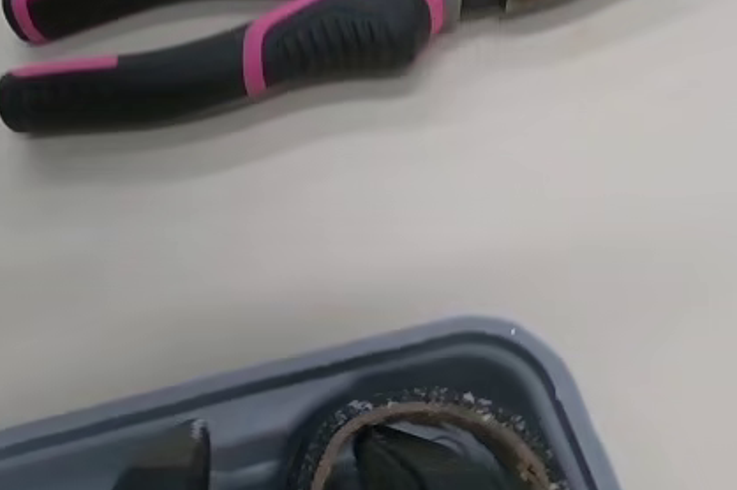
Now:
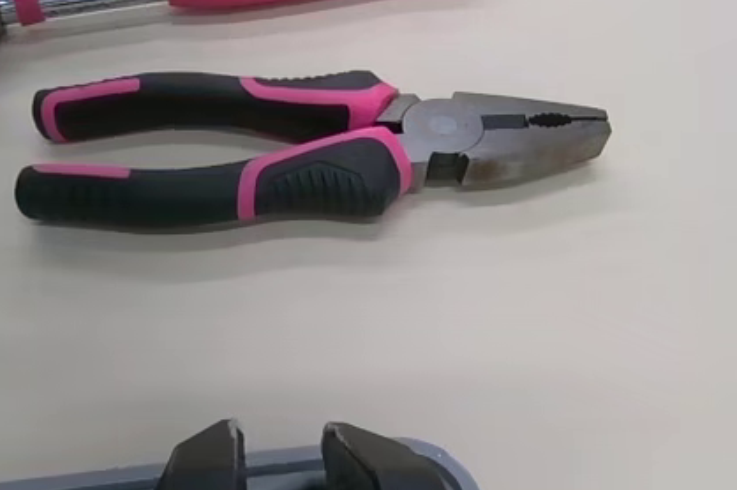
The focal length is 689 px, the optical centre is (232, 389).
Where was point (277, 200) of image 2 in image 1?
[289, 64]
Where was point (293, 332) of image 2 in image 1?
[326, 215]
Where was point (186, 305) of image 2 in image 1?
[202, 203]
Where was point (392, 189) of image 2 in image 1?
[422, 29]
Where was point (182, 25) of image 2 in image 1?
out of view
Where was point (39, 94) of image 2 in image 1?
out of view
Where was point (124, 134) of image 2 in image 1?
[108, 21]
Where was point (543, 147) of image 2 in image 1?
out of view
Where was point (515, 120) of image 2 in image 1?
out of view
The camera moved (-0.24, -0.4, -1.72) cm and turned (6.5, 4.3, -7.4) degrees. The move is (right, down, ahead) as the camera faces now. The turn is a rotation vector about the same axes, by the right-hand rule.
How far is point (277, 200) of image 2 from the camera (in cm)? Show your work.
In image 1: (289, 64)
Lens distortion: small
With the camera's turn undone = (289, 64) rotated by (-6.5, -4.3, 7.4) degrees = (270, 162)
Disparity in y = 162 - 200 = -38 px
Pixels from centre = 162 - 389 = -227 px
Depth = (focal length * move down - pixels from centre * move ahead) / disparity = (689 * (-0.4) - (-227) * (-1.72)) / (-38) = (-275.6 - 390.44) / (-38) = -666.04 / (-38) = 17.5 cm
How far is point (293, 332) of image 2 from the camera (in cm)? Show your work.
In image 1: (326, 215)
Lens distortion: small
With the camera's turn undone = (326, 215) rotated by (-6.5, -4.3, 7.4) degrees = (288, 307)
Disparity in y = 307 - 332 = -25 px
Pixels from centre = 307 - 389 = -82 px
Depth = (focal length * move down - pixels from centre * move ahead) / disparity = (689 * (-0.4) - (-82) * (-1.72)) / (-25) = (-275.6 - 141.04) / (-25) = -416.64 / (-25) = 16.7 cm
